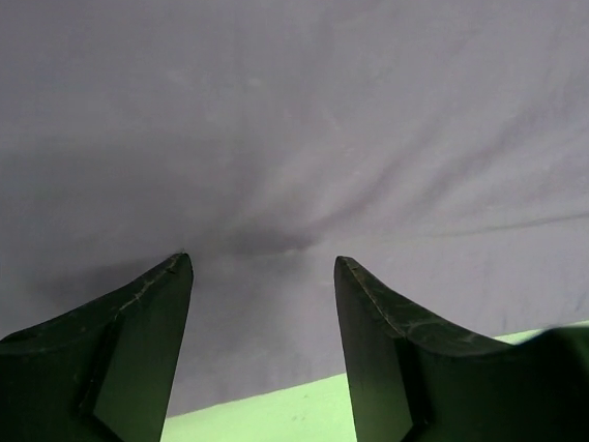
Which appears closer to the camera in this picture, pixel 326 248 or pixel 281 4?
pixel 281 4

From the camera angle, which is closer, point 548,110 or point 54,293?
point 54,293

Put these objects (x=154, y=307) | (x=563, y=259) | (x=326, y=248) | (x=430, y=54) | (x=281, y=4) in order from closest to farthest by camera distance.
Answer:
(x=154, y=307) < (x=281, y=4) < (x=430, y=54) < (x=326, y=248) < (x=563, y=259)

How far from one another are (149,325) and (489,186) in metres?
0.164

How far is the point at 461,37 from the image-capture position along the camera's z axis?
0.511 ft

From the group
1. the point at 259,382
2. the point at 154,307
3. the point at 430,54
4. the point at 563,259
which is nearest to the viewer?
the point at 154,307

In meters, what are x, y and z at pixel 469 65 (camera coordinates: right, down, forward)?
(0.069, -0.061, 0.162)

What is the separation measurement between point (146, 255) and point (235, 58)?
0.078m

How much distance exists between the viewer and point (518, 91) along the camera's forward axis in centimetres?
17.6

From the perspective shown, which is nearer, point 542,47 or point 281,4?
point 281,4

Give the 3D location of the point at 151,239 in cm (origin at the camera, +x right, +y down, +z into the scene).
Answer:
(-5.3, 0.7, 14.9)

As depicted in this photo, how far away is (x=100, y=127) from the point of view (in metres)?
0.127

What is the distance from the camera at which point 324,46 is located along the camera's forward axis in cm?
13.9

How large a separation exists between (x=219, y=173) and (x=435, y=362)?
0.109 metres

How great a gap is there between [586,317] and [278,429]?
0.217 m

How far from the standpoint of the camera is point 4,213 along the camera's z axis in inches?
5.02

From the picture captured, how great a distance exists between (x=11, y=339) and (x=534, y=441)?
3.26 inches

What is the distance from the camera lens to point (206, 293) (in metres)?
0.168

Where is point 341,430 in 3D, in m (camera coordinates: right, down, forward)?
(0.028, 0.125, 0.243)

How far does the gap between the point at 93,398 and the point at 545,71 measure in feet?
0.661

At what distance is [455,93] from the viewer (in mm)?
166

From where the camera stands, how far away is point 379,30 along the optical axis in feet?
0.471

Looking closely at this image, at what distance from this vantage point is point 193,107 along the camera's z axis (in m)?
0.134
